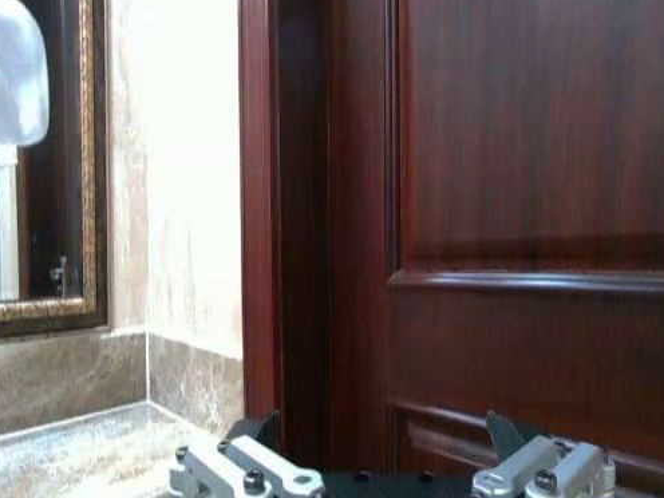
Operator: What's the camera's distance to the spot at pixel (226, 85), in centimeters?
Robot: 77.1 cm
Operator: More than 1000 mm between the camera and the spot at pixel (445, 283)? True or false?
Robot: false
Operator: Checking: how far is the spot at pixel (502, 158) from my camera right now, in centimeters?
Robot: 50.5 cm
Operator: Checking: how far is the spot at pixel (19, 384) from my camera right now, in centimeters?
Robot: 79.6 cm
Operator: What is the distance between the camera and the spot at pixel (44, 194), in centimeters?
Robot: 173.9 cm
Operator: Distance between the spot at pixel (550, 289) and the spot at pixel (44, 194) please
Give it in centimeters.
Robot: 185.0 cm
